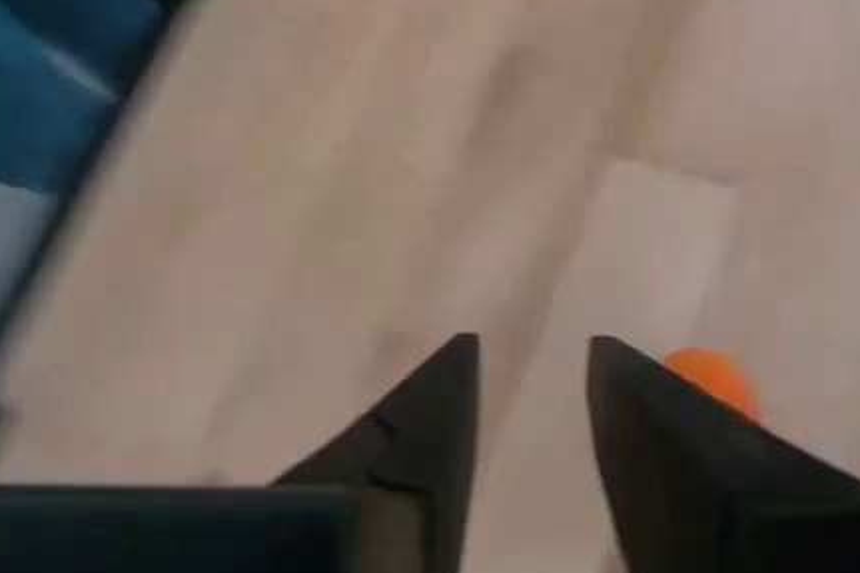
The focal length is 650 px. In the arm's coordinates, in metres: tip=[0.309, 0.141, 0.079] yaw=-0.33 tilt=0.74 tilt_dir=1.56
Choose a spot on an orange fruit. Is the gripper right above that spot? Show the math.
Orange fruit: at (703, 366)
Spot straight below the gripper: (604, 407)
Offset right in the image: about 0.029 m
Offset up in the image: about 0.009 m
Image right, in the arm's axes = (cos(yaw), sin(yaw)) = (cos(-0.33), sin(-0.33)) = (0.946, -0.324)
Image up, in the arm's axes = (-sin(yaw), cos(yaw)) = (0.324, 0.946)
Move = offset right * image right + offset up * image up = 0.029 * (0.946, -0.324) + 0.009 * (0.324, 0.946) = (0.030, -0.001) m
New position = tip + move = (0.309, 0.141) + (0.030, -0.001) = (0.339, 0.140) m
Distance to move = sqrt(0.030^2 + (-0.001)^2) = 0.030 m
Lined up (within 0.02 m)? 0.030 >= 0.02, so no
